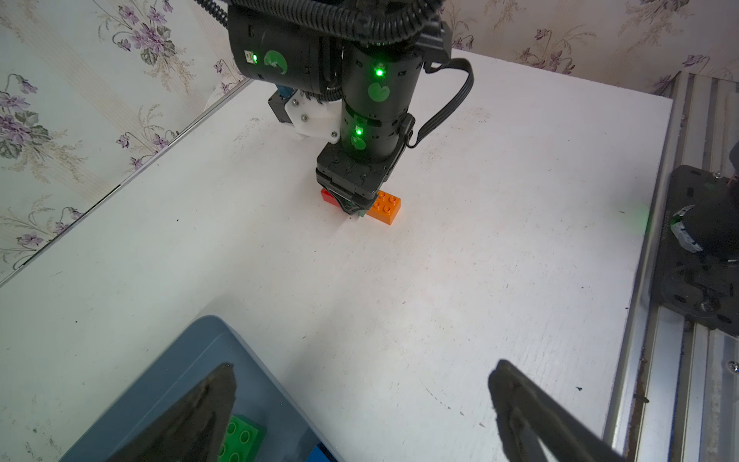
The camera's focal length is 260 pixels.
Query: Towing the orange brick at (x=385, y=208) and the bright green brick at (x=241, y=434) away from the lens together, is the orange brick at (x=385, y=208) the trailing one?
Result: No
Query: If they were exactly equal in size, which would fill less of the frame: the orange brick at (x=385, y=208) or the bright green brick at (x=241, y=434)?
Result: The orange brick
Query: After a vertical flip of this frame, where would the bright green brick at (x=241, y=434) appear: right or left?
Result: Left
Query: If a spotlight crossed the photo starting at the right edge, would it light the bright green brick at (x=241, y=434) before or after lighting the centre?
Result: After
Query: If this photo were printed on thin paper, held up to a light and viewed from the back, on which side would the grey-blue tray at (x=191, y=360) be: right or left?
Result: Right
